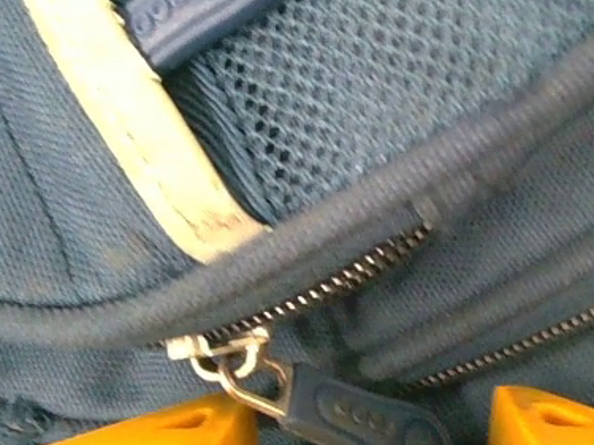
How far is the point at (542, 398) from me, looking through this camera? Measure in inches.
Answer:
3.3in.
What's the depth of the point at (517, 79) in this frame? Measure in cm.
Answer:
6.2cm.
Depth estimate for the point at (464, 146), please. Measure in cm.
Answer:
6.5cm.
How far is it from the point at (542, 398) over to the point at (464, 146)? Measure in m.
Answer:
0.041m.
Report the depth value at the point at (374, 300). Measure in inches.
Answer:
3.3in.
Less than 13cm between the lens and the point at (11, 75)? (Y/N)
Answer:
Y.
